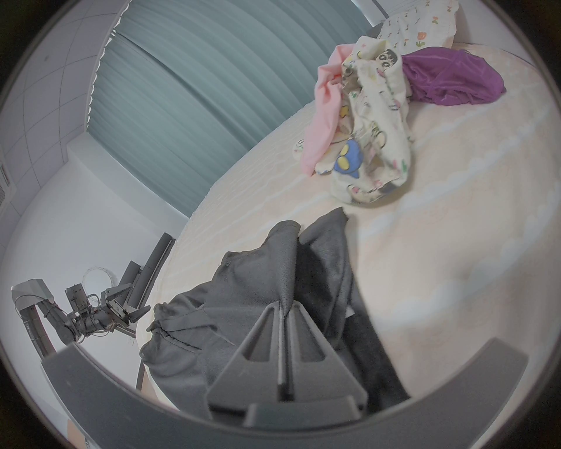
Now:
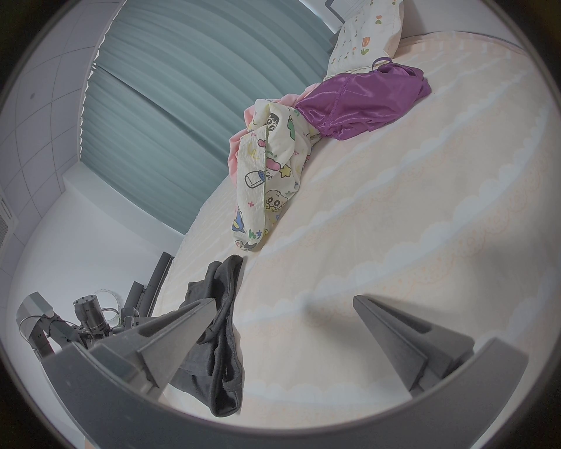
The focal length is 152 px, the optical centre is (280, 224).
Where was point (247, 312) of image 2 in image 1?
[412, 302]
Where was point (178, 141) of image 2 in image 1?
[192, 115]
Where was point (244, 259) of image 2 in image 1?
[352, 219]
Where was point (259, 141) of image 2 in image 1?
[378, 70]
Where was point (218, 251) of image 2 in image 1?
[266, 219]
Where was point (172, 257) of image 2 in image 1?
[173, 238]
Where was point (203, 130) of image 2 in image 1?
[221, 104]
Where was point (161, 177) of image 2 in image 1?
[170, 152]
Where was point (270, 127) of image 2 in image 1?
[383, 63]
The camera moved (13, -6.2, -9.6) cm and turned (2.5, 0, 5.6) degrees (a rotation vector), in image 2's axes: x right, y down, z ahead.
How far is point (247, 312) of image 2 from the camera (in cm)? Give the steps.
Same point in image 1: (412, 302)
Lens distortion: too large to triangulate
Depth by eye ≈ 16.6 cm
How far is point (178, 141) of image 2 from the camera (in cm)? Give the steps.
Same point in image 1: (192, 115)
Lens distortion: too large to triangulate
Depth by eye ≈ 136.8 cm
